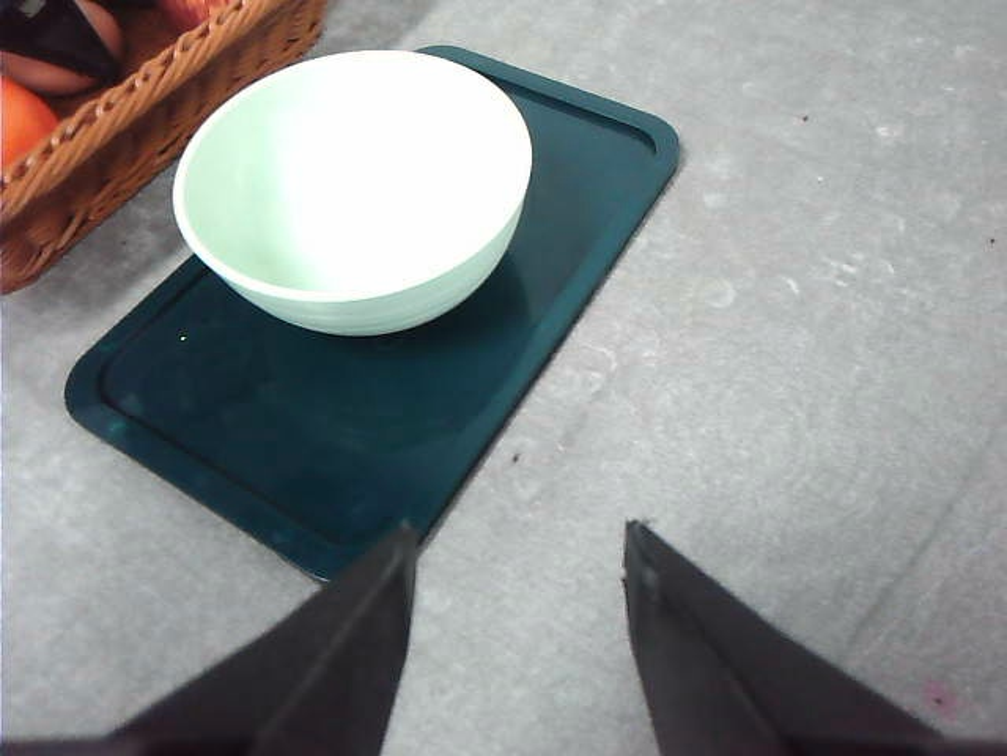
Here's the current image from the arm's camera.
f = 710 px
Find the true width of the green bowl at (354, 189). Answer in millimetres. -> 126 mm.
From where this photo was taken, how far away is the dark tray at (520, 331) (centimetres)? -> 29.7 cm.
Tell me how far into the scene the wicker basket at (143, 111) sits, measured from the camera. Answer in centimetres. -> 30.0 cm.
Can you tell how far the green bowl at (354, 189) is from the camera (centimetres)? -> 31.8 cm.
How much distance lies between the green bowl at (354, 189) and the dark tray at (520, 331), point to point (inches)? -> 3.9 in.
